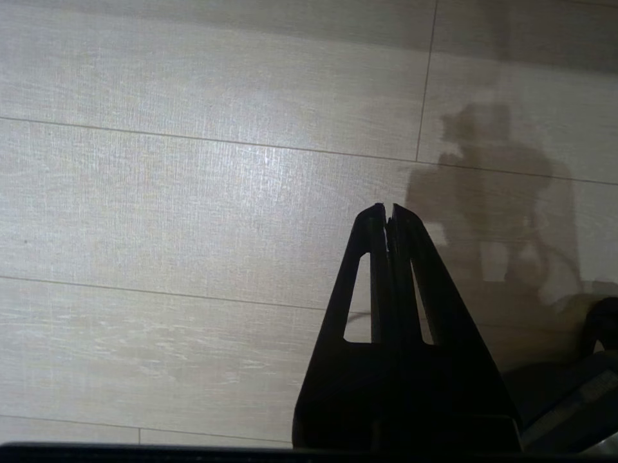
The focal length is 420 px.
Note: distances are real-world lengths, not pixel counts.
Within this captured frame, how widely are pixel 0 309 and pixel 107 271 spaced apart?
6.13 inches

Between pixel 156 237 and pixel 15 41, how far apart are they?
0.865 ft

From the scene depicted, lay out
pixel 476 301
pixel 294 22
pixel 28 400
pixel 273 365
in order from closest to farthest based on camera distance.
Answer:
pixel 294 22
pixel 476 301
pixel 273 365
pixel 28 400

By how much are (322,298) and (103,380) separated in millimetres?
315

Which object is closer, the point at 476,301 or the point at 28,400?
the point at 476,301

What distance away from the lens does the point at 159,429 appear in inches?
23.06

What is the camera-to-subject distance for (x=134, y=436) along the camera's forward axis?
589 mm

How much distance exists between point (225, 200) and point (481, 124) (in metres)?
0.32

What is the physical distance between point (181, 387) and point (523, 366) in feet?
1.48

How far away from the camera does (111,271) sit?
54.7 centimetres

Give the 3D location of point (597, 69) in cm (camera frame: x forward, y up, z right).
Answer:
(44.6, 18.5, 32.9)

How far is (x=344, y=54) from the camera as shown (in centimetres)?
47.1

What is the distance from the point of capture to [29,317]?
573mm

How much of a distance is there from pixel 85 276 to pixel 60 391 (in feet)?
0.56

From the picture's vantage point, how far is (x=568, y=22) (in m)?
0.44

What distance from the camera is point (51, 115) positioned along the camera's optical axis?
51.6cm

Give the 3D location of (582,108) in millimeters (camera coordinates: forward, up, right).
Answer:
(455, 143, 317)

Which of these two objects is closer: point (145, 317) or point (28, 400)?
point (145, 317)

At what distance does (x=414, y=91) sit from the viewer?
47.1 centimetres

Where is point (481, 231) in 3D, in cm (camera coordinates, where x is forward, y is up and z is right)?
(49.4, 0.0, 21.2)

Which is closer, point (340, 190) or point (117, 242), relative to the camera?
point (340, 190)

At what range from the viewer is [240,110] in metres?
0.49

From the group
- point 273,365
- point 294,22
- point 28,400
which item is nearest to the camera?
point 294,22
